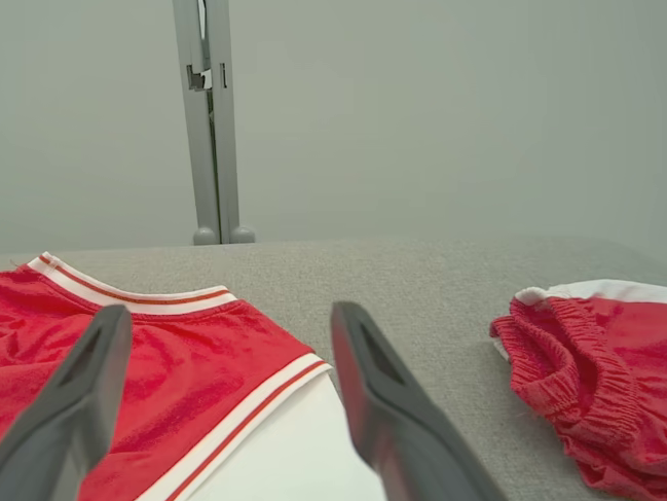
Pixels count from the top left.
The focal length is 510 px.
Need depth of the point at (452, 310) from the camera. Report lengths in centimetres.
approximately 40.6 centimetres
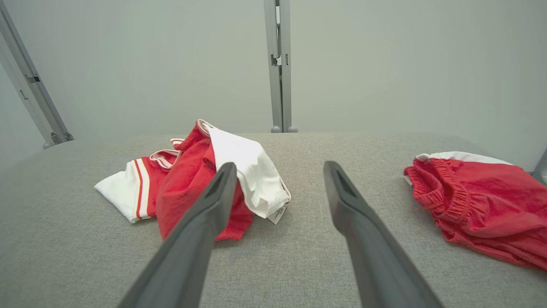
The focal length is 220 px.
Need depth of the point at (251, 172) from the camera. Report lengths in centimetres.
approximately 22.2 centimetres
